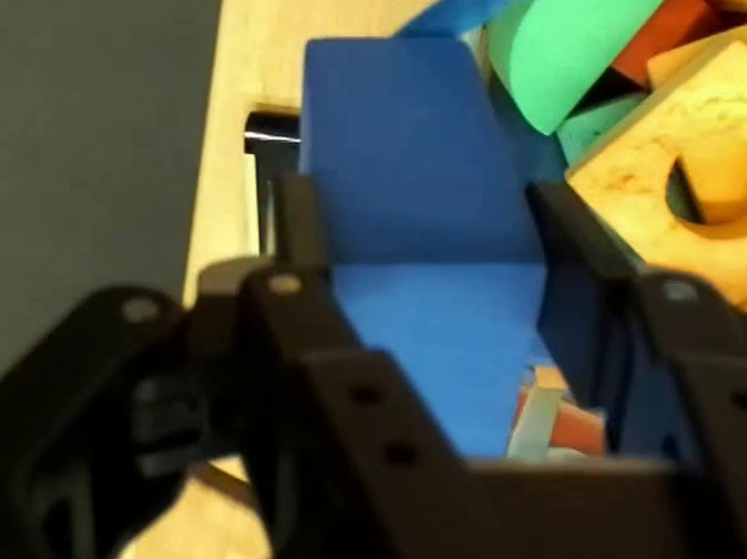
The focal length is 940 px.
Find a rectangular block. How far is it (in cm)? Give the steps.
Location: (406, 156)
Endpoints: (301, 151), (509, 150)
Span in pixels = √((509 - 301)² + (151 - 150)²) = 208 px
Actual span ≈ 3.8 cm
Depth = focal length × actual span / span in pixels = 940 × 3.8 / 208 = 17.2 cm
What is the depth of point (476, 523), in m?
0.075
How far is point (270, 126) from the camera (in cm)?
57.1
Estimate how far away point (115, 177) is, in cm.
195.9
